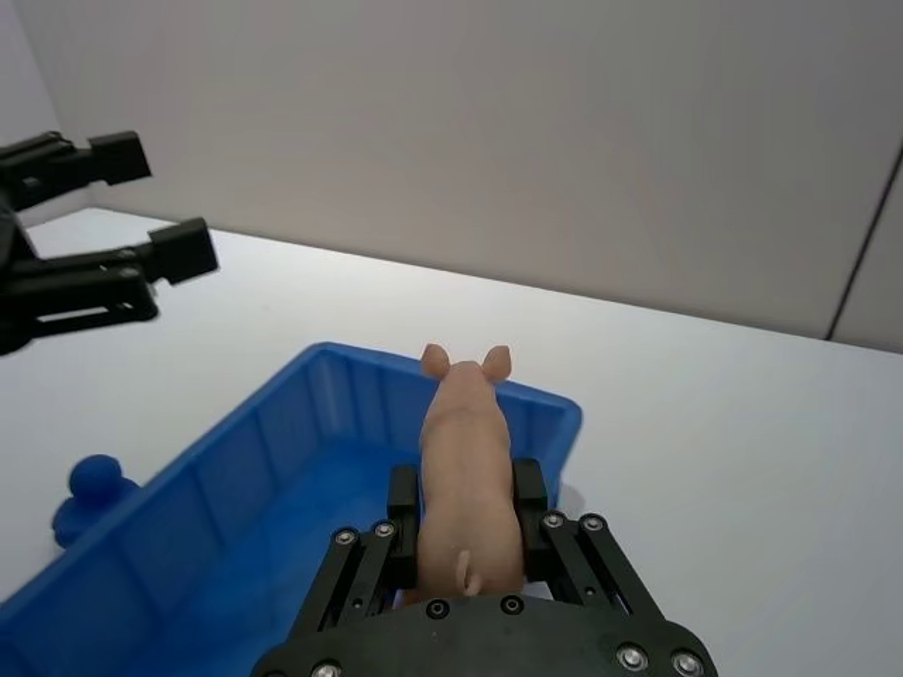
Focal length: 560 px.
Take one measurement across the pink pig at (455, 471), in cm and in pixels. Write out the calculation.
Actual span ~ 2.5 cm
Edges: (422, 471), (511, 473)
Span in the image = sqrt((511 - 422)**2 + (473 - 471)**2) = 89 px
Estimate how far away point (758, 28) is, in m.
0.399
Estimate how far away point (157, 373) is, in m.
0.464
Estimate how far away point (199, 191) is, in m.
0.711
